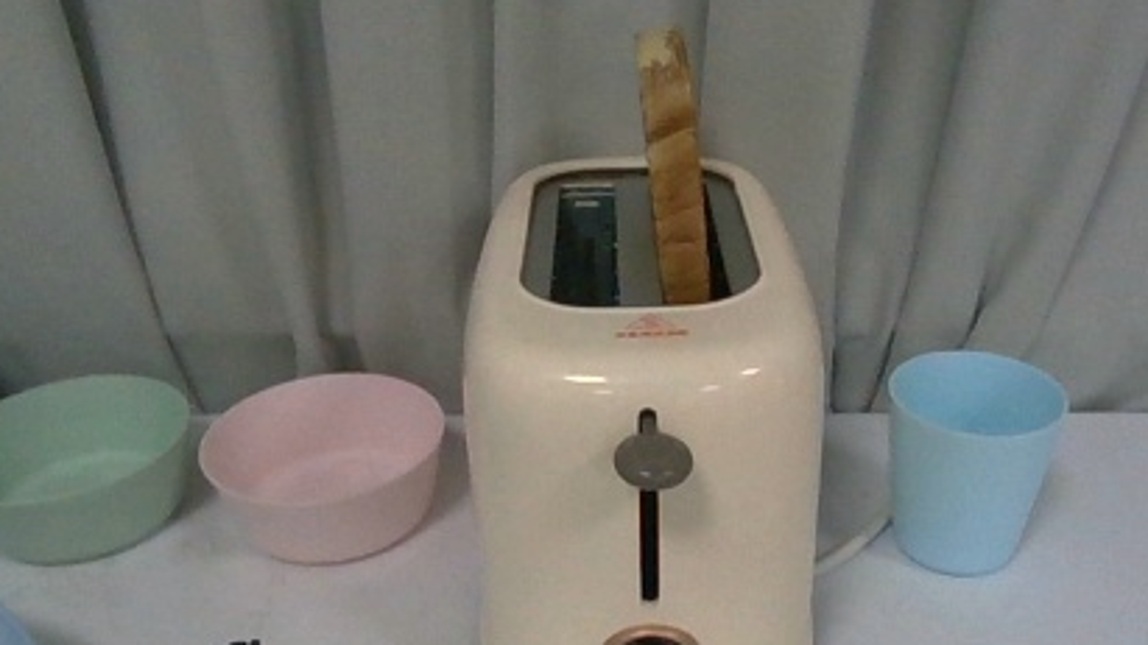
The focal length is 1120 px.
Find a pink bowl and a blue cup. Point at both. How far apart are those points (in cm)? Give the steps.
Pink bowl: pixel (325, 462), depth ≈ 59.5 cm
Blue cup: pixel (965, 434), depth ≈ 46.1 cm
Offset in the image plane ≈ 29.7 cm
Depth offset = 59.5 - 46.1 = 13.4 cm
Total distance = sqrt(offset in the image plane^2 + depth offset^2) = sqrt(29.7^2 + 13.4^2) = 32.6 cm
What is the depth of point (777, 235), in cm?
45.0
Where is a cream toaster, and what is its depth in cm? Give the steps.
Position in the image: (643, 434)
Edges: (467, 439), (819, 439)
Size in the image = 819 - 467 = 352 px
Real size ≈ 12.2 cm
Distance from the camera = focal length * real size / size in the image = 1120 * 12.2 / 352 = 38.8 cm
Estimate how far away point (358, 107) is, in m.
0.510
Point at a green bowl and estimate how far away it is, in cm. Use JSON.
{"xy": [115, 484], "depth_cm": 51.3}
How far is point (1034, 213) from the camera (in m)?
0.544
